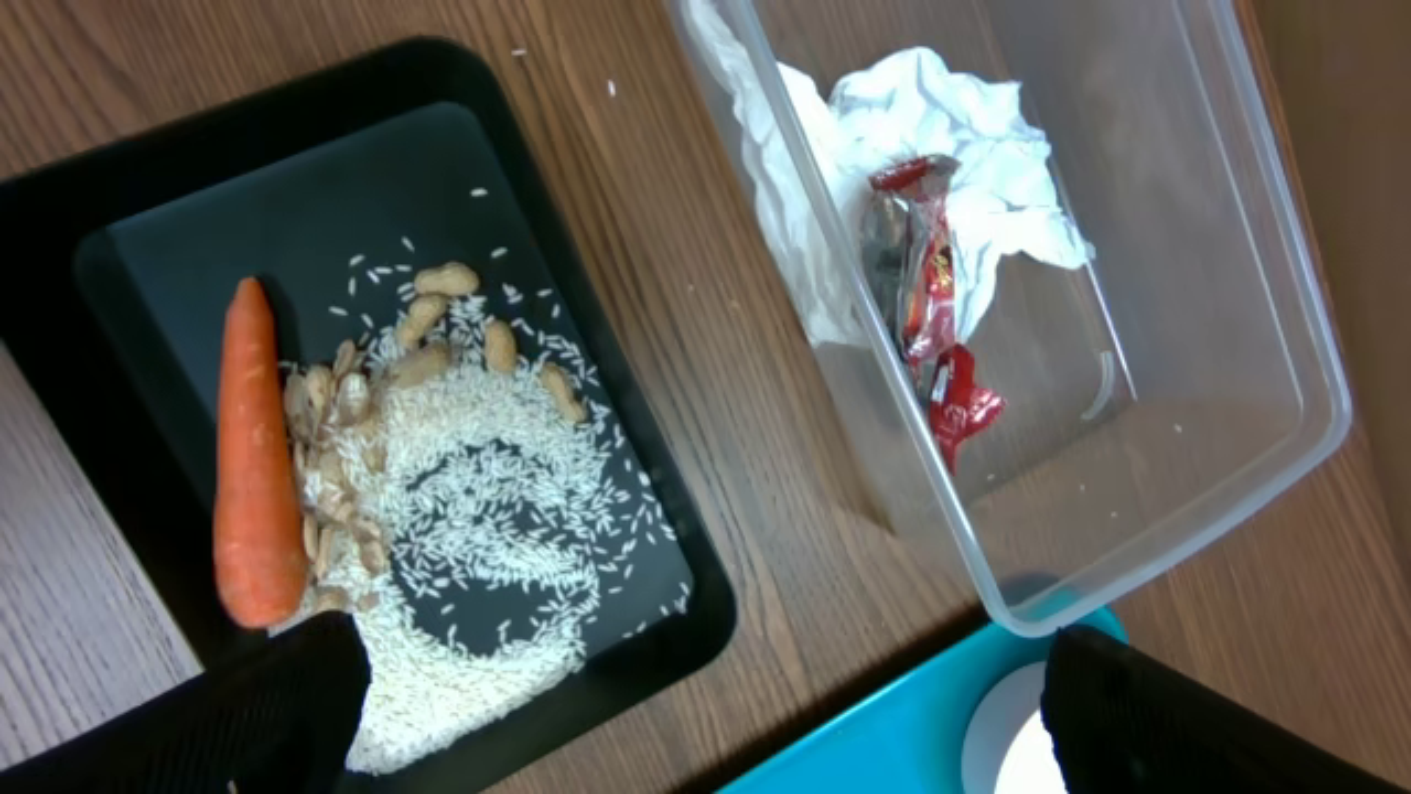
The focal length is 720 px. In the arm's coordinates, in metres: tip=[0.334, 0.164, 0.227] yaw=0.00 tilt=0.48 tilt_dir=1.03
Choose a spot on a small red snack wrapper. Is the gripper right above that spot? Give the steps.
Small red snack wrapper: pixel (966, 409)
Where the gripper would land: (572, 450)
Error right in the image ≈ 0.169 m
Error up in the image ≈ 0.020 m
Image right, in the arm's axes = (cos(yaw), sin(yaw)) = (cos(0.00), sin(0.00)) = (1.000, 0.000)
Image up, in the arm's axes = (-sin(yaw), cos(yaw)) = (0.000, 1.000)
Move = error right × image right + error up × image up = 0.169 × (1.000, 0.000) + 0.020 × (0.000, 1.000) = (0.169, 0.020) m
Target = tip + move = (0.334, 0.164) + (0.169, 0.020) = (0.503, 0.184) m
Length of the move = √(0.169² + 0.020²) = 0.170 m
Lined up (within 0.02 m)? 0.170 ≥ 0.02, so no
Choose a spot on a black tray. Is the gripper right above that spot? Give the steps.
Black tray: pixel (67, 201)
Where the gripper would land: (572, 450)
Error right in the image ≈ -0.181 m
Error up in the image ≈ 0.096 m
Image right, in the arm's axes = (cos(yaw), sin(yaw)) = (cos(0.00), sin(0.00)) = (1.000, 0.000)
Image up, in the arm's axes = (-sin(yaw), cos(yaw)) = (0.000, 1.000)
Move = error right × image right + error up × image up = -0.181 × (1.000, 0.000) + 0.096 × (0.000, 1.000) = (-0.181, 0.096) m
Target = tip + move = (0.334, 0.164) + (-0.181, 0.096) = (0.153, 0.260) m
Length of the move = √((-0.181)² + 0.096²) = 0.205 m
Lined up (within 0.02 m)? 0.205 ≥ 0.02, so no
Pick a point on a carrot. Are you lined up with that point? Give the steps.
Carrot: pixel (261, 563)
Where the gripper would land: (572, 450)
Error right in the image ≈ -0.118 m
Error up in the image ≈ -0.037 m
Image right, in the arm's axes = (cos(yaw), sin(yaw)) = (cos(0.00), sin(0.00)) = (1.000, 0.000)
Image up, in the arm's axes = (-sin(yaw), cos(yaw)) = (0.000, 1.000)
Move = error right × image right + error up × image up = -0.118 × (1.000, 0.000) + (-0.037) × (0.000, 1.000) = (-0.118, -0.037) m
Target = tip + move = (0.334, 0.164) + (-0.118, -0.037) = (0.216, 0.127) m
Length of the move = √((-0.118)² + (-0.037)²) = 0.124 m
Lined up (within 0.02 m)? 0.124 ≥ 0.02, so no
